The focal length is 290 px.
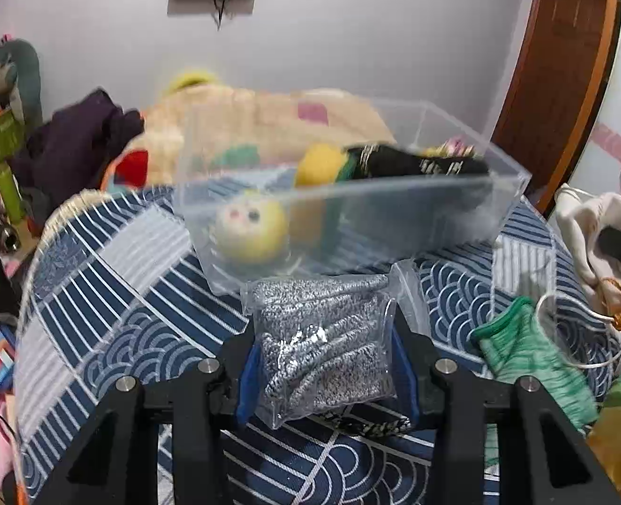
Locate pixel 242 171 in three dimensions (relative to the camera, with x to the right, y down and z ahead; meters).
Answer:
(-0.070, -0.082, 0.286)

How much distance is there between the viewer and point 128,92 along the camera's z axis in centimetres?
107.9

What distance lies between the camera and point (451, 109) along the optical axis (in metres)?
1.72

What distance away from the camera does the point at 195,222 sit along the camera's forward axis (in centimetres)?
13.5

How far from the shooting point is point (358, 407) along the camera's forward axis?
0.14 m

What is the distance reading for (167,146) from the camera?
517 mm

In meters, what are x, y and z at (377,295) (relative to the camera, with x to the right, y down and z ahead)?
(0.028, 0.018, 0.119)

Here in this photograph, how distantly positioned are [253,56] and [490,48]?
1665mm

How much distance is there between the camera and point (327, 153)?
0.18 meters

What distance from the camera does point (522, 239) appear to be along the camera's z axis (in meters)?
0.24

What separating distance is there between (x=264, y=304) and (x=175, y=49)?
1487 millimetres

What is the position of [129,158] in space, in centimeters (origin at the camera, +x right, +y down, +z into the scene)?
(-37.2, -18.4, 48.7)

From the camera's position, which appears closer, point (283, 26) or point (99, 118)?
point (99, 118)

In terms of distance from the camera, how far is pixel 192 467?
4.4cm

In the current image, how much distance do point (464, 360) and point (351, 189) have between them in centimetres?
12.8

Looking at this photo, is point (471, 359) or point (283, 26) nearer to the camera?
point (471, 359)

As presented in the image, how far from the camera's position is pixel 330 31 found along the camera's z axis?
118.3 cm

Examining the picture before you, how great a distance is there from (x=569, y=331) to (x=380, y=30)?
1679 mm

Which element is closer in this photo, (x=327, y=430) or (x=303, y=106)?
(x=327, y=430)

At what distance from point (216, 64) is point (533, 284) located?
1495 mm

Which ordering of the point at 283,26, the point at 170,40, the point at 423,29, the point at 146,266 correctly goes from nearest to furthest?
1. the point at 146,266
2. the point at 170,40
3. the point at 283,26
4. the point at 423,29

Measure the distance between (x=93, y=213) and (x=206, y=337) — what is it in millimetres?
189

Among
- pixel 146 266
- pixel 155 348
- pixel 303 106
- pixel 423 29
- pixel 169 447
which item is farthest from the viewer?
pixel 423 29
